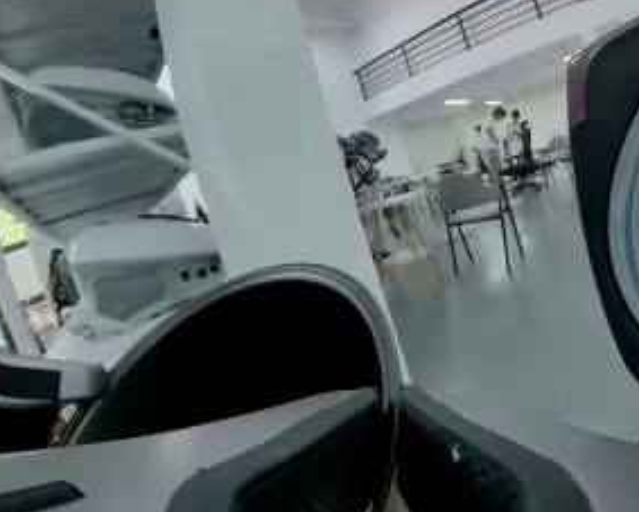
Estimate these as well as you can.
**depth of the spot at pixel (633, 80)
Report lengths in m. No need to be exact.**
about 0.10 meters

**The spot at pixel (222, 98) vs the spot at pixel (439, 43), which is nearer the lens?**
the spot at pixel (222, 98)

**The spot at pixel (281, 159) and the spot at pixel (631, 147): which of them is farther from the lens?**
the spot at pixel (281, 159)

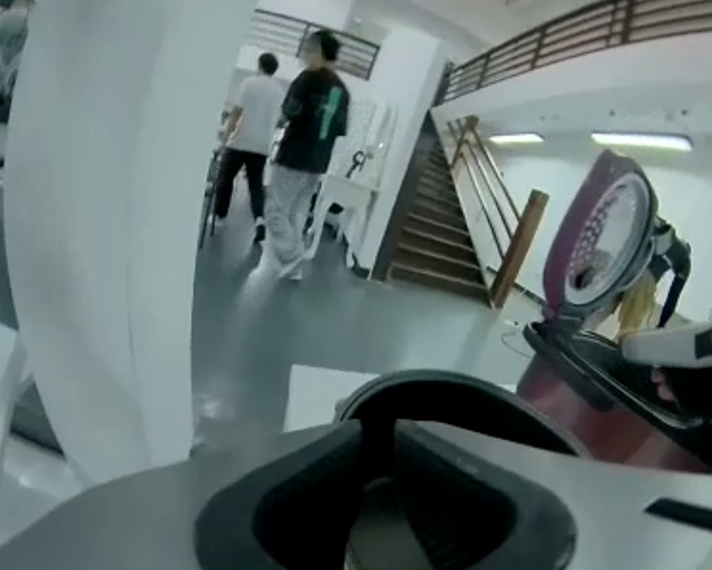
**depth of the spot at pixel (575, 58)
Report lengths in m. No need to be exact.**
about 2.01 meters

**The spot at pixel (253, 467) vs the spot at pixel (289, 289), which is nearer the lens?**
the spot at pixel (253, 467)

**The spot at pixel (437, 303) and the spot at pixel (500, 220): which of them is farther from the lens?**
the spot at pixel (500, 220)

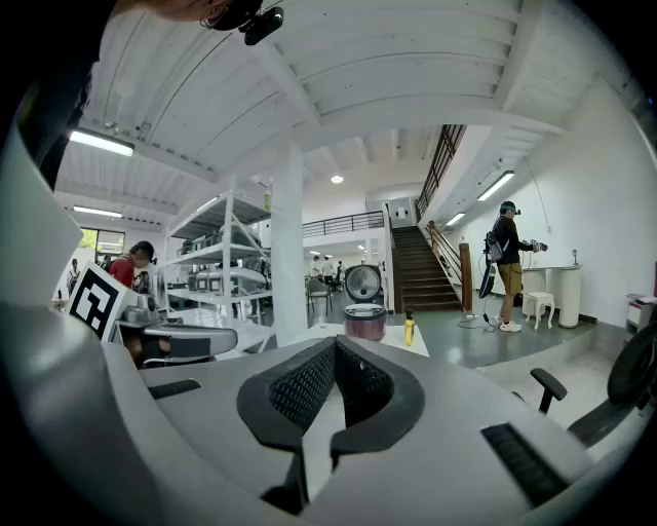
**depth of the spot at pixel (458, 260)
Report lengths in m. No need to be exact.**
about 2.77 meters

**The spot at pixel (383, 160) vs the spot at pixel (412, 138), which is nearer the lens?**
the spot at pixel (412, 138)

**The spot at pixel (433, 312) and the spot at pixel (470, 213): which of them is farther from the lens?**
the spot at pixel (470, 213)

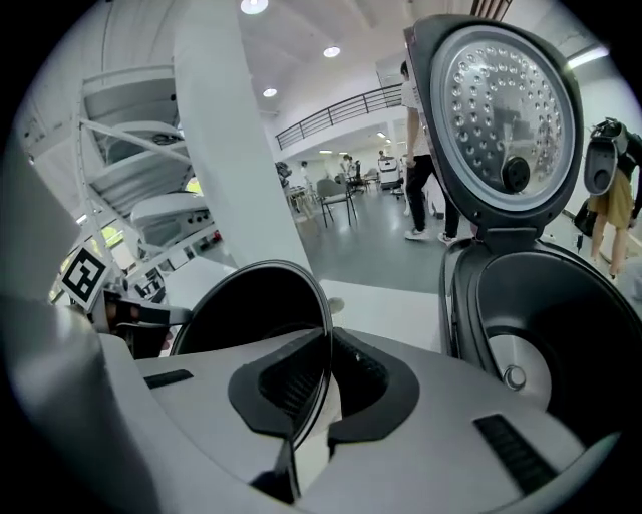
**depth of the spot at pixel (336, 247)
Report lengths in m. No need to be exact.**
about 2.00 meters

**The spot at pixel (387, 138) vs the spot at pixel (297, 246), which is nearer the lens?**
the spot at pixel (297, 246)

**The spot at pixel (329, 144) and the spot at pixel (388, 185): which of them is farther from the lens?**
the spot at pixel (329, 144)

